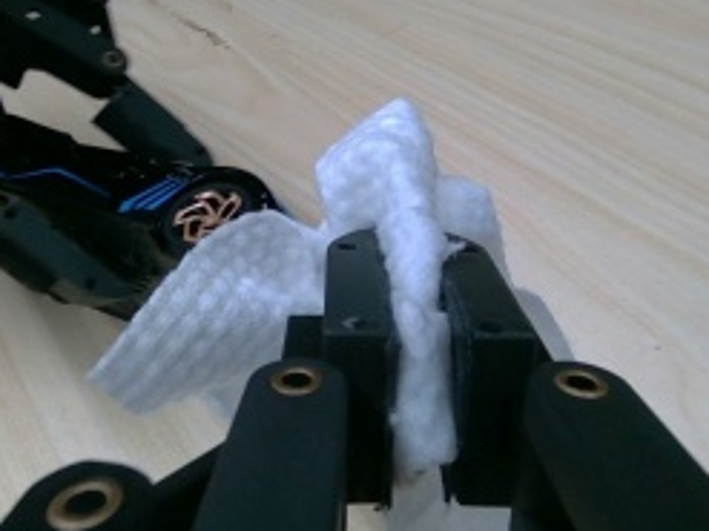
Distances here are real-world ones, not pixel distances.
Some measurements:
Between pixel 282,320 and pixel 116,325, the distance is 133 millimeters.
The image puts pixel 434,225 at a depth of 101 millimeters.
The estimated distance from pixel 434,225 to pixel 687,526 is 59 millimeters.
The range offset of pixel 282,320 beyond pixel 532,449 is 30 millimeters.
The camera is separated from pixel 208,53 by 322 millimeters.
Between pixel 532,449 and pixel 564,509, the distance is 7 millimeters.
